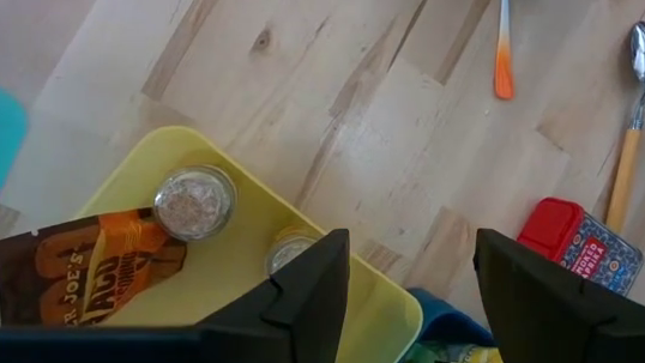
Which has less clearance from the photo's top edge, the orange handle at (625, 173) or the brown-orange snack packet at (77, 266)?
the orange handle
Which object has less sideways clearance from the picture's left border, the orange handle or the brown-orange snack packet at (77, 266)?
the brown-orange snack packet
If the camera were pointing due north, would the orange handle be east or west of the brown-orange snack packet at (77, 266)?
east
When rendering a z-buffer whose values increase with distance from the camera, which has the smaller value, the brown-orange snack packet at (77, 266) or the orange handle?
the brown-orange snack packet
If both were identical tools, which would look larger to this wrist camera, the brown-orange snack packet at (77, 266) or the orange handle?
the brown-orange snack packet
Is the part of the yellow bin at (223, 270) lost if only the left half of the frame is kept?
no
